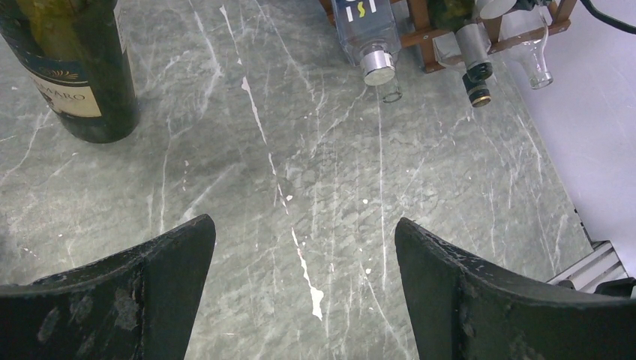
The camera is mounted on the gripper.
Were the rack near (420, 37) exchanged with an item placed at the very middle of the picture, in which direction, left or right, would the rack near (420, 37) be carried? -> Left.
Suppose a robot drags the rack near (420, 37) a little to the right. Relative to the image, is that toward the centre or away from the centre? -> Away from the centre.
